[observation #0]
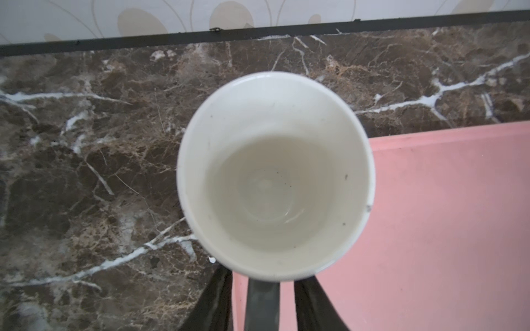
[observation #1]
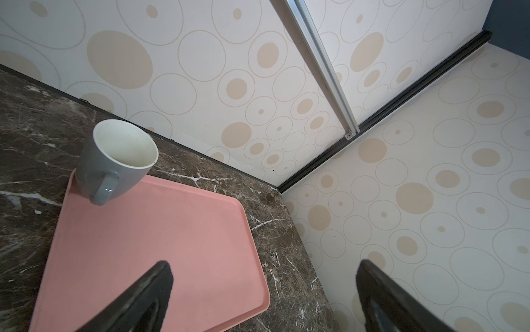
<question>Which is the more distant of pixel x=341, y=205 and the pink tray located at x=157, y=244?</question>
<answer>Looks like pixel x=341, y=205.</answer>
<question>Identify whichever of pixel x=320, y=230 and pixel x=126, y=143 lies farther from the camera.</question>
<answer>It would be pixel x=320, y=230.</answer>
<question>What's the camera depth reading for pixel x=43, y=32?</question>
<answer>That's 303 millimeters.</answer>
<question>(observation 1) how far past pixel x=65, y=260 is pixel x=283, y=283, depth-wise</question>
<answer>By about 299 millimeters.</answer>
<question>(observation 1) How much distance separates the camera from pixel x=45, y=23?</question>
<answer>Roughly 298 millimeters.</answer>
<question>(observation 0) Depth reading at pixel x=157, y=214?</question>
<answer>Somewhere near 170 millimeters.</answer>
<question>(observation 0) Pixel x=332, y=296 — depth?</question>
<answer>Maybe 155 millimeters.</answer>
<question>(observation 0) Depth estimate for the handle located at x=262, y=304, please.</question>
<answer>About 74 millimeters from the camera.</answer>
